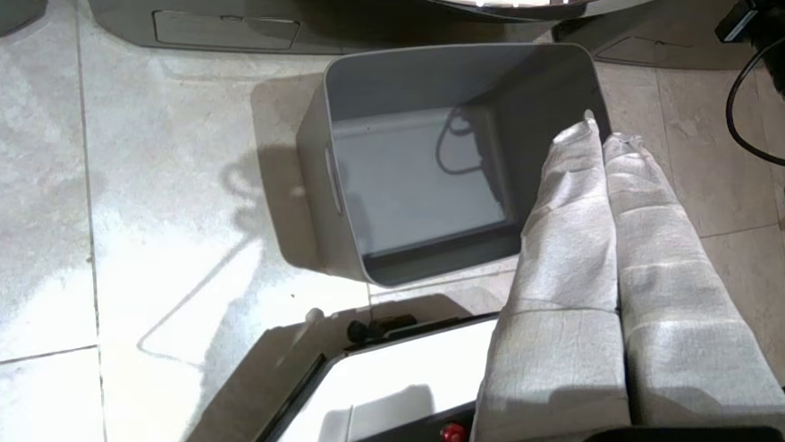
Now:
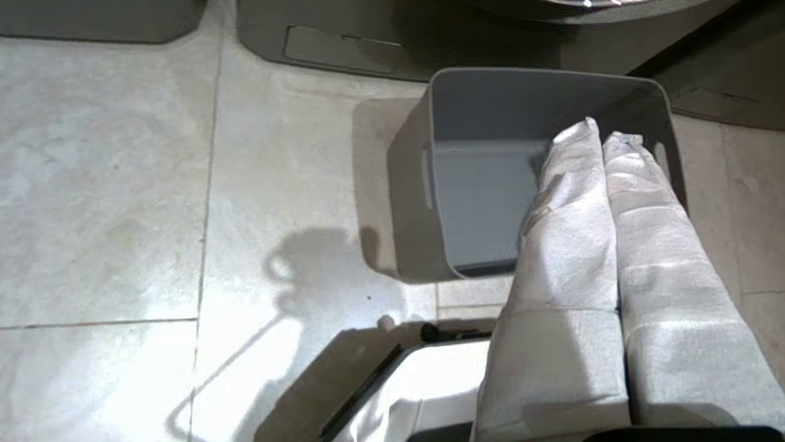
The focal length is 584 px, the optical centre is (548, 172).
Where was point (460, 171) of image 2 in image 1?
[380, 148]
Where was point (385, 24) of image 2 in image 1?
[268, 2]
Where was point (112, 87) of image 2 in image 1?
out of view
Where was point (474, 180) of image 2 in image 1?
[396, 156]
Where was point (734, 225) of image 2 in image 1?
[673, 173]
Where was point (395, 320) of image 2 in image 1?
[324, 312]
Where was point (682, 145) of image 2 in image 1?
[613, 98]
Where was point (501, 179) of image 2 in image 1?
[425, 152]
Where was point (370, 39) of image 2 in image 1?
[255, 17]
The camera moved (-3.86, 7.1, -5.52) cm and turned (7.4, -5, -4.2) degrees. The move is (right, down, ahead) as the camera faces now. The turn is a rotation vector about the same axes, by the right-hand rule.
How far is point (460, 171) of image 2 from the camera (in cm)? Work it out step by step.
Match in image 1: (380, 148)
Lens distortion: small
Corrected for the turn = (380, 148) rotated by (-7.4, 5, 4.2) degrees = (433, 213)
Disparity in y = 213 − 171 = 42 px
Pixels from centre = 213 − 172 = 41 px
Depth = (focal length × move down − pixels from centre × move ahead) ÷ disparity = (584 × 7.1 − 41 × (-5.52)) ÷ 42 = (4146.4 − (-226.32)) ÷ 42 = 4372.72 ÷ 42 = 104.1 cm
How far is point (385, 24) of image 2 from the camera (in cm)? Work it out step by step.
Match in image 1: (268, 2)
Lens distortion: small
Corrected for the turn = (268, 2) rotated by (-7.4, 5, 4.2) degrees = (345, 69)
Disparity in y = 69 − 24 = 45 px
Pixels from centre = 69 − 172 = -103 px
Depth = (focal length × move down − pixels from centre × move ahead) ÷ disparity = (584 × 7.1 − (-103) × (-5.52)) ÷ 45 = (4146.4 − 568.56) ÷ 45 = 3577.84 ÷ 45 = 79.5 cm
